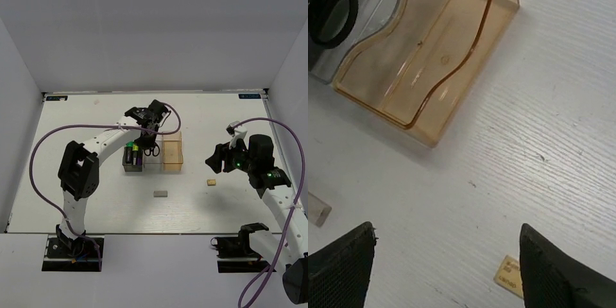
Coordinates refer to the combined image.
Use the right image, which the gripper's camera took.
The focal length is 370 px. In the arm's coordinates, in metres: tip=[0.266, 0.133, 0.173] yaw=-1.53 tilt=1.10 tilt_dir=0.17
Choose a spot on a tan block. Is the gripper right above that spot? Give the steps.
Tan block: at (510, 275)
Going straight down, the gripper lands at: (501, 249)
Offset right in the picture ≈ 0.007 m
Offset up in the picture ≈ -0.020 m
Picture right, in the arm's axes = (cos(yaw), sin(yaw)) = (cos(-1.53), sin(-1.53)) = (0.041, -0.999)
Picture up, in the arm's axes = (-sin(yaw), cos(yaw)) = (0.999, 0.041)
Move = offset right × picture right + offset up × picture up = 0.007 × (0.041, -0.999) + (-0.020) × (0.999, 0.041) = (-0.020, -0.008) m
Goal = tip + move = (0.266, 0.133) + (-0.020, -0.008) = (0.246, 0.125) m
Distance to move = √((-0.020)² + (-0.008)²) = 0.022 m
Lined up (within 0.02 m)? 0.022 ≥ 0.02, so no
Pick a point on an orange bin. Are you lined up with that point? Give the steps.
Orange bin: at (428, 53)
Going straight down, the gripper lands at: (501, 249)
Offset right in the picture ≈ -0.066 m
Offset up in the picture ≈ 0.182 m
Picture right, in the arm's axes = (cos(yaw), sin(yaw)) = (cos(-1.53), sin(-1.53)) = (0.041, -0.999)
Picture up, in the arm's axes = (-sin(yaw), cos(yaw)) = (0.999, 0.041)
Move = offset right × picture right + offset up × picture up = -0.066 × (0.041, -0.999) + 0.182 × (0.999, 0.041) = (0.179, 0.073) m
Goal = tip + move = (0.266, 0.133) + (0.179, 0.073) = (0.445, 0.206) m
Distance to move = √(0.179² + 0.073²) = 0.193 m
Lined up (within 0.02 m)? 0.193 ≥ 0.02, so no
